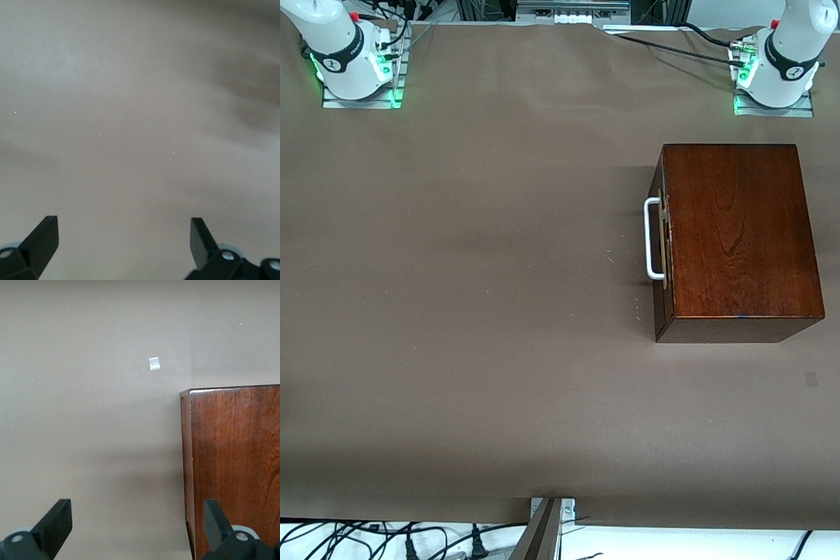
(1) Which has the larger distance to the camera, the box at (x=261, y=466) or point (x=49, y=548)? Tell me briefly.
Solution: The box at (x=261, y=466) is further away.
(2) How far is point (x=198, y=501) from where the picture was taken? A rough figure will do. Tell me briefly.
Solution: It's about 0.36 m away.
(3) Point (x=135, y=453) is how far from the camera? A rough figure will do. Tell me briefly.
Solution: Maybe 0.57 m.
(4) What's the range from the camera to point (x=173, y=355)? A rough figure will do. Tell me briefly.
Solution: The depth is 0.55 m.
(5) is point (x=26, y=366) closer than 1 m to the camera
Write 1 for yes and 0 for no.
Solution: 1
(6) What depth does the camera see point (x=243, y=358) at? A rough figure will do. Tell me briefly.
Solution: That's 0.54 m.
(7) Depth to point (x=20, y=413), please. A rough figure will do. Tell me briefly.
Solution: About 0.59 m.
